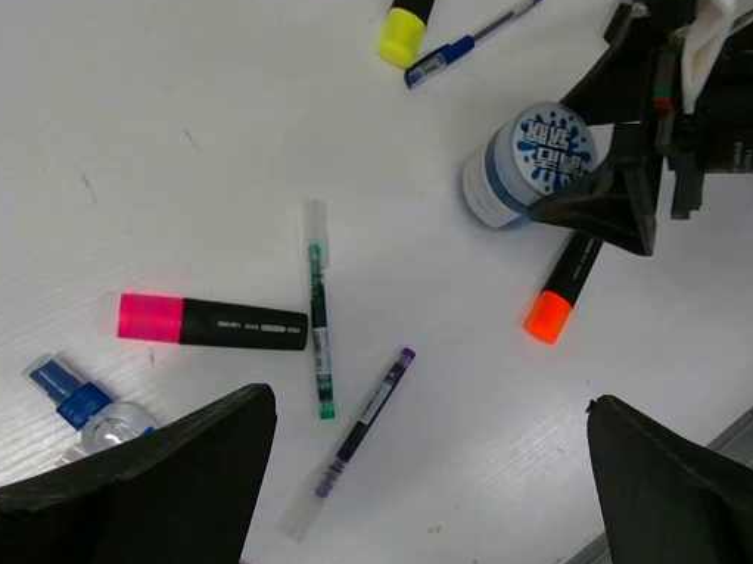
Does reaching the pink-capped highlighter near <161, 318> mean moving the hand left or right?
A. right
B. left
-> B.
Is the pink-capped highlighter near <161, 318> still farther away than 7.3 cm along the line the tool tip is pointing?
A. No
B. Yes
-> B.
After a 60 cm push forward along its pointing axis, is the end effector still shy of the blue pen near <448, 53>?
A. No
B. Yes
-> A.
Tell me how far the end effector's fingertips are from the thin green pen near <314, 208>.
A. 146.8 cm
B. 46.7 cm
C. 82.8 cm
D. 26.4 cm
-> D.
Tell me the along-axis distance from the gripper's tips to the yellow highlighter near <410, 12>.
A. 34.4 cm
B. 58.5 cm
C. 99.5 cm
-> A.
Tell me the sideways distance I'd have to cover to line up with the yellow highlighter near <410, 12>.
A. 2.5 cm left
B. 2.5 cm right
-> A.
